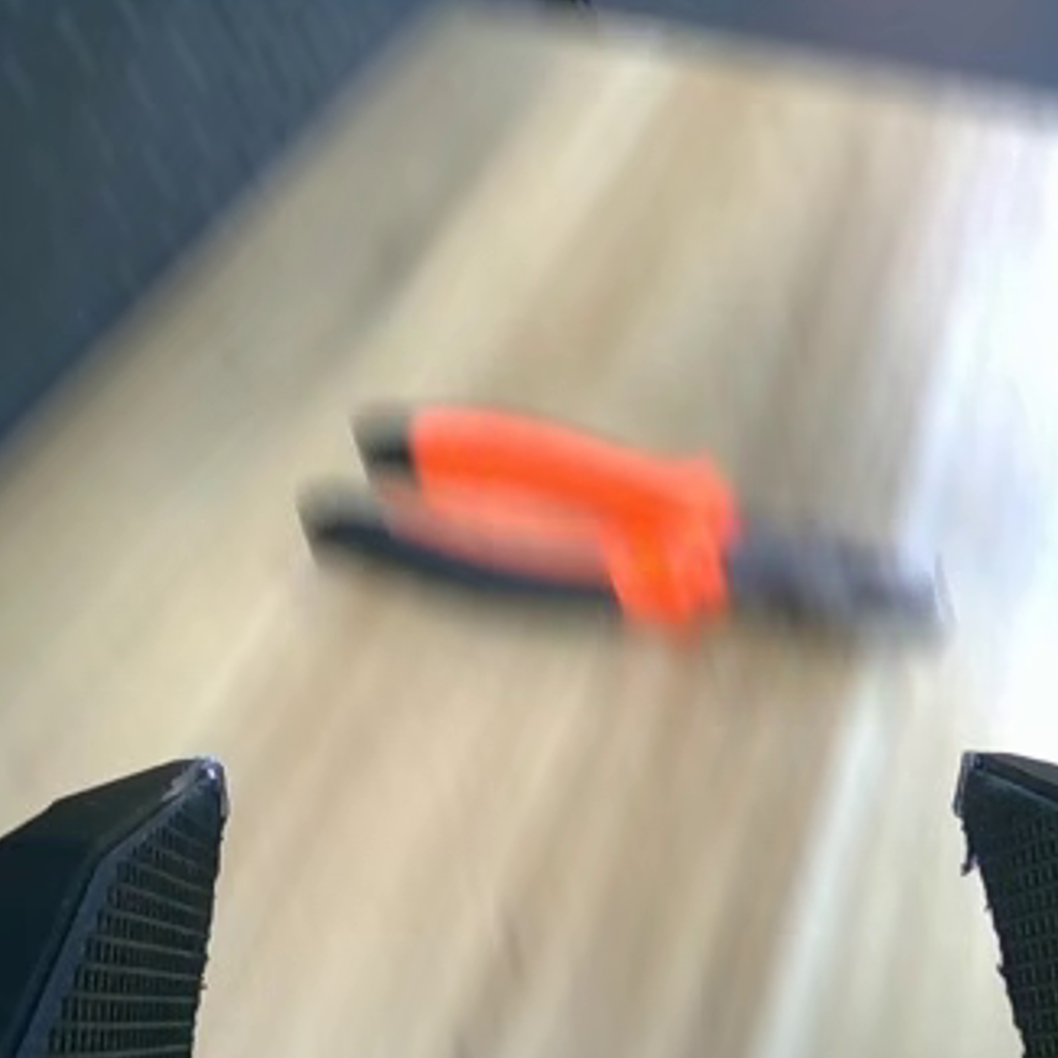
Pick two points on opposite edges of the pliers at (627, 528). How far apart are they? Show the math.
True size ≈ 15.3 cm
Edges: (371, 475), (943, 595)
Size in the image = √((943 - 371)² + (595 - 475)²) = 584 px
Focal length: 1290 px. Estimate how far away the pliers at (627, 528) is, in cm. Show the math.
Distance = focal length × true size / size in the image = 1290 × 15.3 / 584 = 33.8 cm
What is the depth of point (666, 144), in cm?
47.7
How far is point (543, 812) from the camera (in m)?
0.285
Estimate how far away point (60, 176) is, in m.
0.335
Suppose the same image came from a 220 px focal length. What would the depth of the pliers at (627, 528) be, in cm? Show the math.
Distance = focal length × true size / size in the image = 220 × 15.3 / 584 = 5.8 cm
